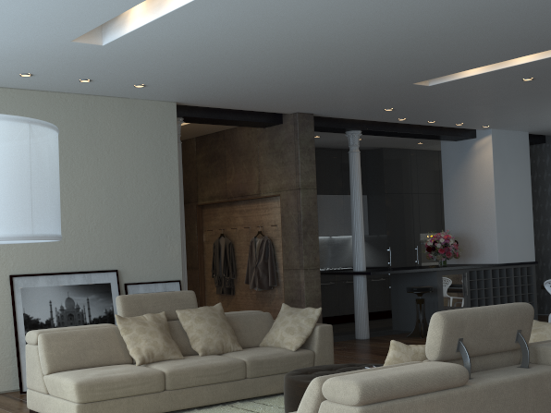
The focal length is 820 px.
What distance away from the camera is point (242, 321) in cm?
765

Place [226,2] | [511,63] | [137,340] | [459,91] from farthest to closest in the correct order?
[459,91] > [511,63] > [137,340] > [226,2]

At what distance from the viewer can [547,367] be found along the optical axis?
4631 mm

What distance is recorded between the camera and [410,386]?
383 cm

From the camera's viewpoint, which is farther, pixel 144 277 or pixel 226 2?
pixel 144 277

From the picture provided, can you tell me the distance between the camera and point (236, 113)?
33.2 ft

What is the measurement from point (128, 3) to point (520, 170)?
29.8 feet

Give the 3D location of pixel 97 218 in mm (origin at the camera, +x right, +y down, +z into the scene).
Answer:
(-1872, 126, 8523)

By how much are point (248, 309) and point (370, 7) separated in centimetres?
617

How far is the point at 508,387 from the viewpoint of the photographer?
4.28m

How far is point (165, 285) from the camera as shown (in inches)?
353

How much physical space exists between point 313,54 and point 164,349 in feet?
9.45

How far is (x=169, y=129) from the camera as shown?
9.16m

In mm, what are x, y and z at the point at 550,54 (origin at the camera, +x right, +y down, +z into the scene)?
(2571, -1421, 7893)

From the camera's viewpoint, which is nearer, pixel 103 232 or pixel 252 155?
pixel 103 232

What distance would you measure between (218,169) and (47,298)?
418 centimetres

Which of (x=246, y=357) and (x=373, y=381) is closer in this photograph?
(x=373, y=381)

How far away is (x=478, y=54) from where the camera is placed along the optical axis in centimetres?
760

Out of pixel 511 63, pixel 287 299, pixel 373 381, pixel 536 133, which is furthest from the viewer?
pixel 536 133

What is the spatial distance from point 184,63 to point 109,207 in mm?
2042

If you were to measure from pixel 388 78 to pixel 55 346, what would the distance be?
4.30 m

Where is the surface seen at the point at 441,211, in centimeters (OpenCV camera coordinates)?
(305, 9, 1538)

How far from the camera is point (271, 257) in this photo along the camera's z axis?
10.8m
